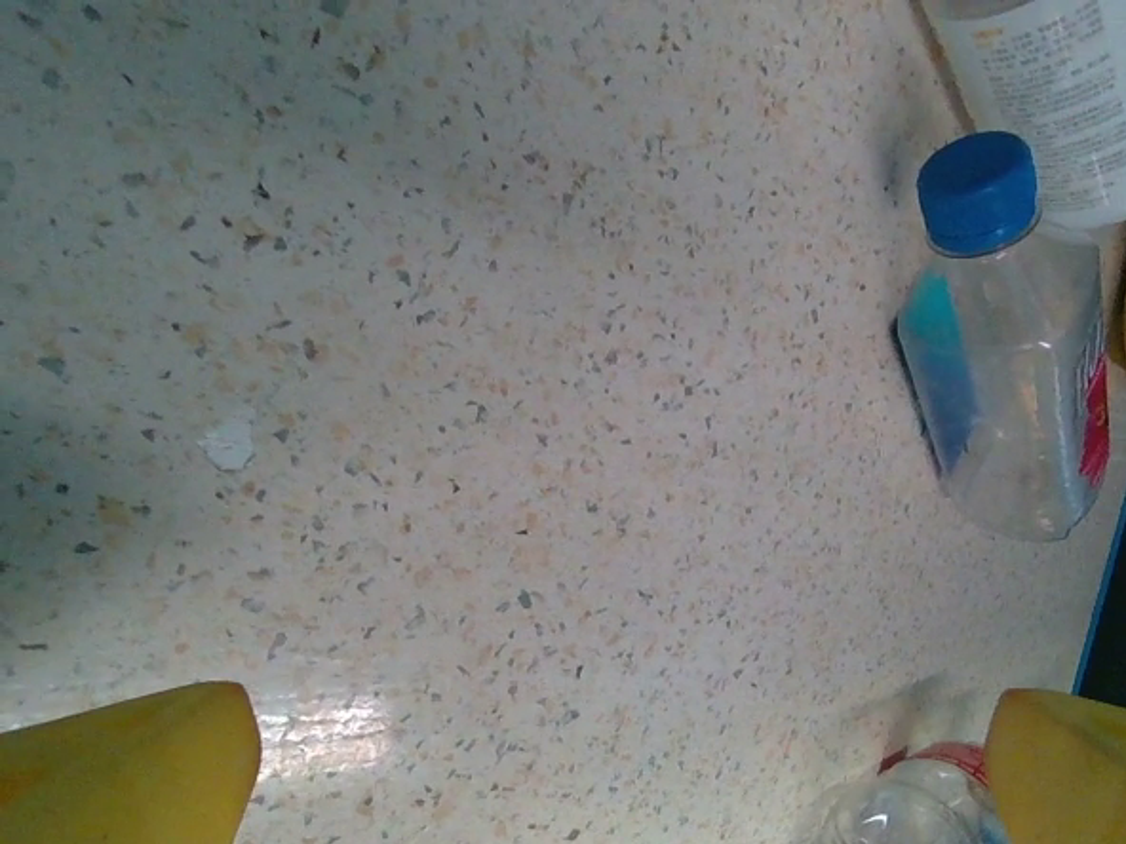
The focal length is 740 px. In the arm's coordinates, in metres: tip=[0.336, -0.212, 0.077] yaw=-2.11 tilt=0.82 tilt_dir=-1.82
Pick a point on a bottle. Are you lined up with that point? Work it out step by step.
Bottle: pixel (999, 324)
Going straight down, the gripper lands at: (370, 576)
Offset right in the picture ≈ 0.186 m
Offset up in the picture ≈ 0.037 m
Picture right, in the arm's axes = (cos(yaw), sin(yaw)) = (cos(-2.11), sin(-2.11)) = (-0.513, -0.858)
Picture up, in the arm's axes = (-sin(yaw), cos(yaw)) = (0.858, -0.513)
Move = offset right * picture right + offset up * picture up = 0.186 * (-0.513, -0.858) + 0.037 * (0.858, -0.513) = (-0.064, -0.179) m
Goal = tip + move = (0.336, -0.212) + (-0.064, -0.179) = (0.272, -0.391) m
Length of the move = sqrt((-0.064)^2 + (-0.179)^2) = 0.190 m
Lined up (within 0.02 m)? 0.190 >= 0.02, so no
